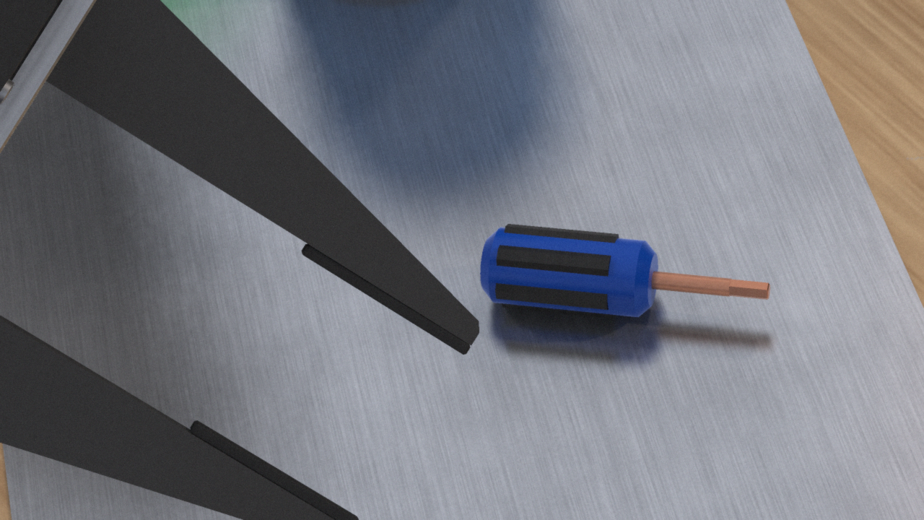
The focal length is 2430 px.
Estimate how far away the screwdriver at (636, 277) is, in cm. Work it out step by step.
Actual span ≈ 7.5 cm
Edges: (480, 262), (769, 291)
Span in pixels = √((769 - 480)² + (291 - 262)²) = 290 px
Depth = focal length · actual span / span in pixels = 2430 · 7.5 / 290 = 62.8 cm
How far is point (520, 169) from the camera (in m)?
0.674
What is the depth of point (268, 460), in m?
0.623
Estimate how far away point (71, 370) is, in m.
0.483
